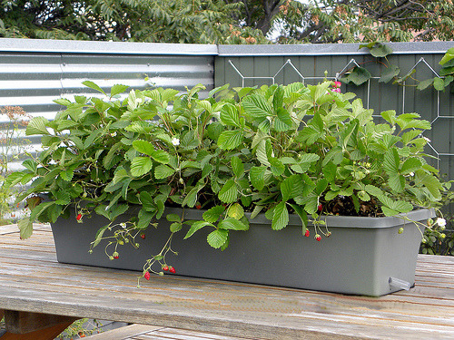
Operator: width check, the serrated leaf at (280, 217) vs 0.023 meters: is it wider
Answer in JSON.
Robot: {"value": true}
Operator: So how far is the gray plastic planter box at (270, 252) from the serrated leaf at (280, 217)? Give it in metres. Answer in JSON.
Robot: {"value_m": 0.13}
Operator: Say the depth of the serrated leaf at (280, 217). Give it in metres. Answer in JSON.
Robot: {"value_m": 1.60}
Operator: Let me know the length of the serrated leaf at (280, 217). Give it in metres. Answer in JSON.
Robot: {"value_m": 0.06}
